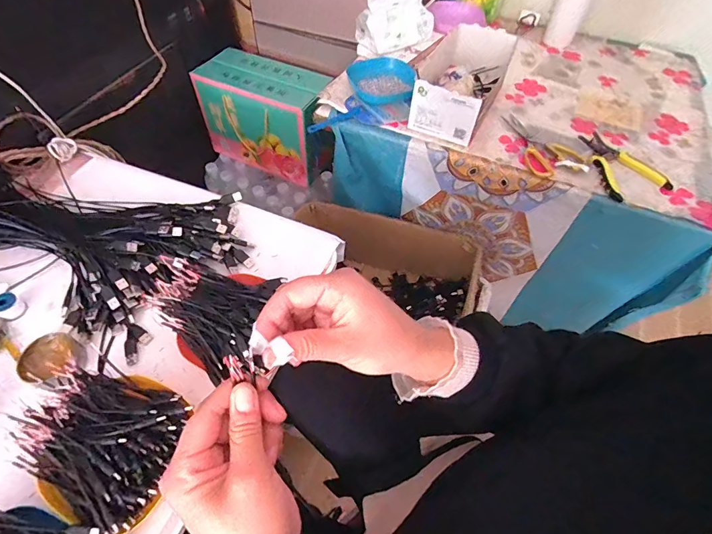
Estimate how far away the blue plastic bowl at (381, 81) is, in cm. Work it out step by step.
Endpoints: (347, 77), (416, 77)
Real span ≈ 14.2 cm
Span in the image = 416 - 347 = 69 px
Focal length ≈ 390 px
Distance = focal length × real span / span in the image = 390 × 14.2 / 69 = 80.3 cm
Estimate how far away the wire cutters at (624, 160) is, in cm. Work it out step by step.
Endpoints: (581, 135), (670, 191)
Real span ≈ 18.6 cm
Span in the image = √((670 - 581)² + (191 - 135)²) = 105 px
Distance = focal length × real span / span in the image = 390 × 18.6 / 105 = 69.1 cm
